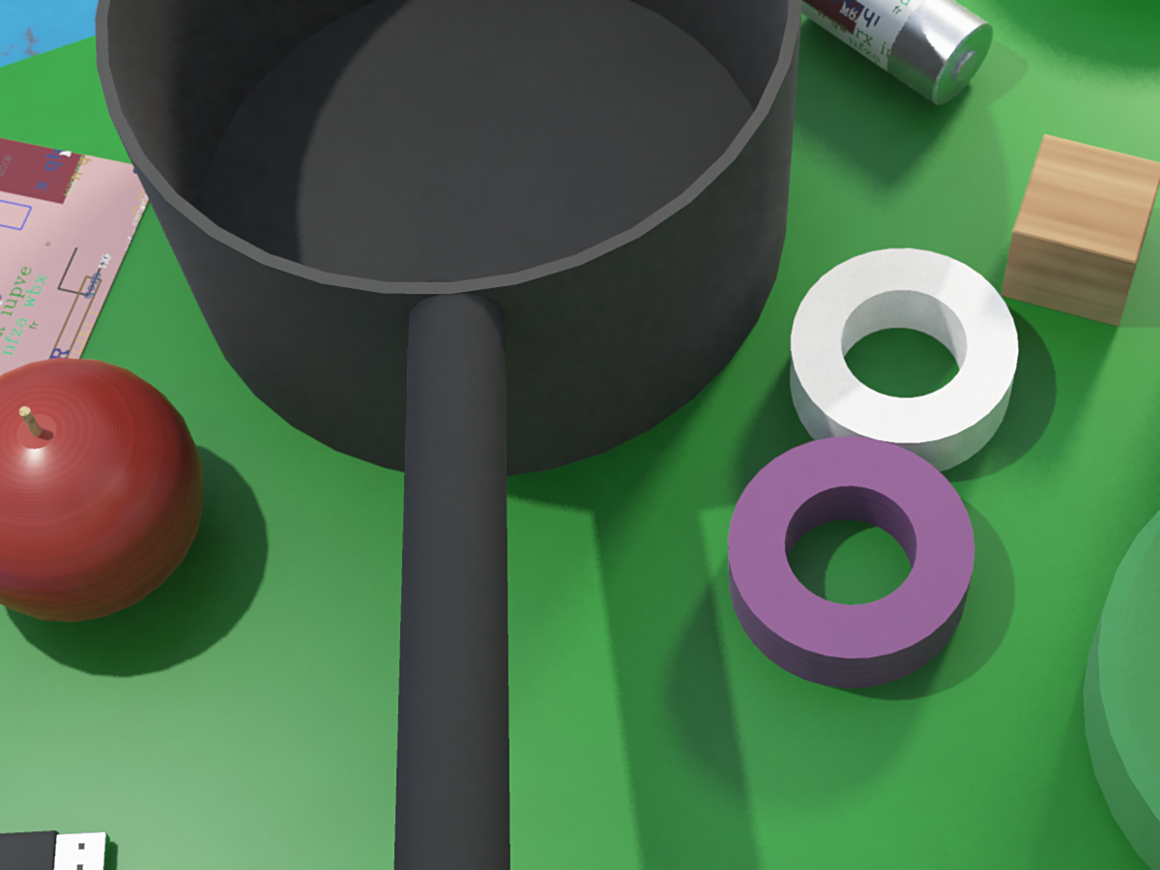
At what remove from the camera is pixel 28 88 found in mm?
663

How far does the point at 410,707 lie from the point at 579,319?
121 millimetres

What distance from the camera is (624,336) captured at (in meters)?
0.548

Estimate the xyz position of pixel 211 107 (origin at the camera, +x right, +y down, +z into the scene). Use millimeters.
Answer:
(-102, -90, 634)

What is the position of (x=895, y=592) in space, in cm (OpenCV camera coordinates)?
(7.6, 3.8, 55.0)

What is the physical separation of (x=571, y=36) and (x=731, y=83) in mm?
49

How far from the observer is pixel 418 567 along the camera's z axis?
46.5cm

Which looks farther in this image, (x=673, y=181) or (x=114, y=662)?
(x=673, y=181)

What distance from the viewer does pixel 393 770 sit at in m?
0.557

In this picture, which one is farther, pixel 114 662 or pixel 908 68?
pixel 908 68

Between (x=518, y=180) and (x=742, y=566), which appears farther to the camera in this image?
(x=518, y=180)

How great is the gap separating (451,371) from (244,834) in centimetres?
13.5

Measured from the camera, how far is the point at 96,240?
2.085 feet

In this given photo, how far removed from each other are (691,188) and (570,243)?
107mm

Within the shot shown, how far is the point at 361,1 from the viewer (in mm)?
662

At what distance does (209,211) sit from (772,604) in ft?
0.653

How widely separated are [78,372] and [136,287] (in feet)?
0.263

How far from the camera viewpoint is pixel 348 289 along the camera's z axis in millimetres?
512

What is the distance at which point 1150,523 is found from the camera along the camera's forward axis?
54.0 centimetres

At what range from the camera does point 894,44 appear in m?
0.625

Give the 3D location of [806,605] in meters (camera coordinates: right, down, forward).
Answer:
(0.054, 0.041, 0.550)
